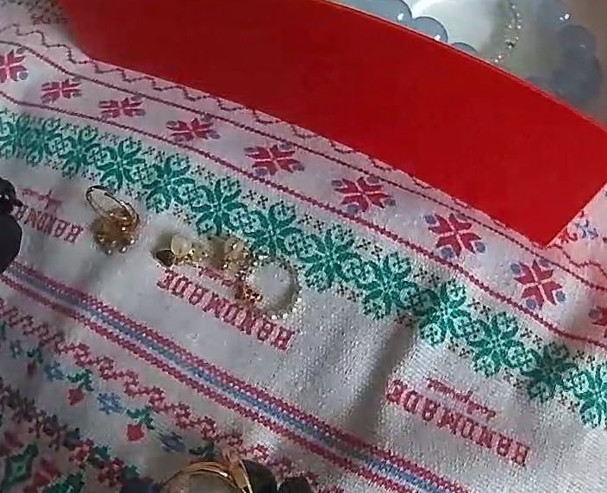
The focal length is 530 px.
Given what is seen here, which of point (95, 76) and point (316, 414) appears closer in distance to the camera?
point (316, 414)

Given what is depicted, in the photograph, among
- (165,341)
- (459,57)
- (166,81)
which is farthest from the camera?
(166,81)

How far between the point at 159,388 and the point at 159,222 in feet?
0.16

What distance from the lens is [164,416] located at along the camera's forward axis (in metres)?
0.13

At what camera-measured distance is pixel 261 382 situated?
0.13 m

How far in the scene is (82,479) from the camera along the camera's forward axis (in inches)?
4.47

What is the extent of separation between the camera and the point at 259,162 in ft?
0.52

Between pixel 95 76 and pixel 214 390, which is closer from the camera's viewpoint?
pixel 214 390

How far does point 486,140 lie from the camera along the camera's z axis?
13.1 centimetres

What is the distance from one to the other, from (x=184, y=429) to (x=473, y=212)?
103 mm

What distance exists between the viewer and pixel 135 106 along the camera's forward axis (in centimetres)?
17.1

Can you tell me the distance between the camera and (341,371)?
0.13 metres

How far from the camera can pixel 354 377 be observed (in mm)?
133

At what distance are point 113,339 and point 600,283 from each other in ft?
0.47

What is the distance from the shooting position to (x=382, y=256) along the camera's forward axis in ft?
0.47

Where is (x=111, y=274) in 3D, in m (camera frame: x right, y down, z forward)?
(-0.054, 0.007, 0.144)

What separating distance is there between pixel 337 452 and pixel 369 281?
4.6 cm

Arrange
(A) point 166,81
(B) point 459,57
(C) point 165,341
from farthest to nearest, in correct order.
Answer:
(A) point 166,81 > (C) point 165,341 > (B) point 459,57

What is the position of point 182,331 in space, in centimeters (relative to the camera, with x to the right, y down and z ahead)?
(-3.2, 2.3, 13.9)

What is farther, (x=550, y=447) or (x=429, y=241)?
(x=429, y=241)

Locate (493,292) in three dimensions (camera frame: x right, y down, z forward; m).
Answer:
(0.053, 0.011, 0.142)

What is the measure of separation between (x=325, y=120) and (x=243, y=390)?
0.08 metres

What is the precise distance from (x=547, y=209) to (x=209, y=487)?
0.12 m
